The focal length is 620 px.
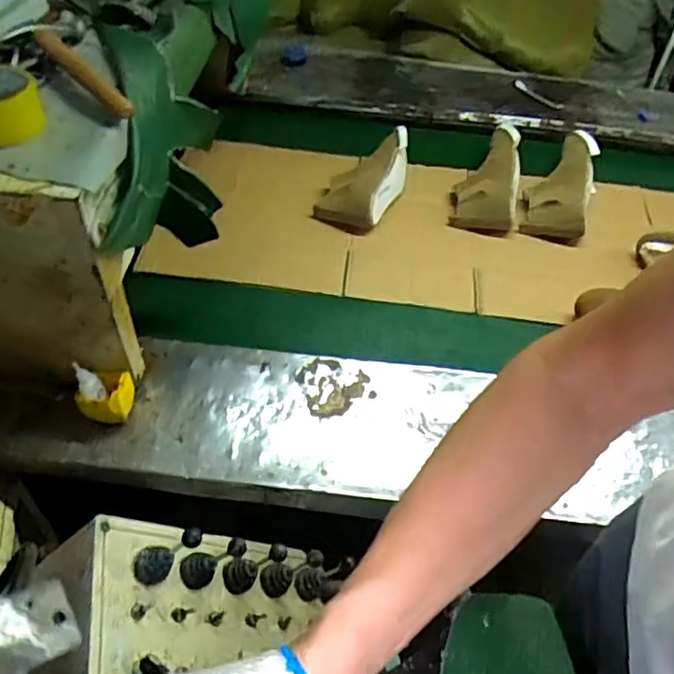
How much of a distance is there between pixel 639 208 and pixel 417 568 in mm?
1139

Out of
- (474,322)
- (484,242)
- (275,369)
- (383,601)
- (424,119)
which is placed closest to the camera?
(383,601)

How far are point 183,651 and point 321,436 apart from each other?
332mm

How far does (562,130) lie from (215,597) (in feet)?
4.097

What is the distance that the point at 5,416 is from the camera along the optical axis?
886 millimetres

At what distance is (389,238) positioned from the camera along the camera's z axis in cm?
123.5

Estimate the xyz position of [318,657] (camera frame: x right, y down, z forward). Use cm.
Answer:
(-1.0, 17.6, 34.0)

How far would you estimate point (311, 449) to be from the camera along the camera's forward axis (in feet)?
2.843

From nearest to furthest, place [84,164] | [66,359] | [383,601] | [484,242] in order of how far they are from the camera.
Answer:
[383,601], [84,164], [66,359], [484,242]

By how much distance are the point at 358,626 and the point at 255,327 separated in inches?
32.46

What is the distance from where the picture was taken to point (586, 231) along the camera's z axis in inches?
48.08

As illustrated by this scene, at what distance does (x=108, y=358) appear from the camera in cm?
84.1

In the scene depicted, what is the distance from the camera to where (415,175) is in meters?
1.290

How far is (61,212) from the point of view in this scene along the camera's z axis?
2.185ft

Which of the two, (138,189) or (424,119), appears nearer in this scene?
(138,189)

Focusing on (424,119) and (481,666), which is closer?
(481,666)

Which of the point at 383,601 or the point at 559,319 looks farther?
the point at 559,319

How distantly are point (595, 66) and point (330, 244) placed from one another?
1.283 meters

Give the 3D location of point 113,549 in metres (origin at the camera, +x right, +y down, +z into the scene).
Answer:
(-0.238, 0.226, 0.660)

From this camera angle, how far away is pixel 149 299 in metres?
1.099

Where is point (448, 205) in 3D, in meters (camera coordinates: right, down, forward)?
(0.232, -0.273, 1.298)

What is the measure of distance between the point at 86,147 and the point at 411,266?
67.1 cm

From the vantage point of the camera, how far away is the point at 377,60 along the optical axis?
1540 millimetres
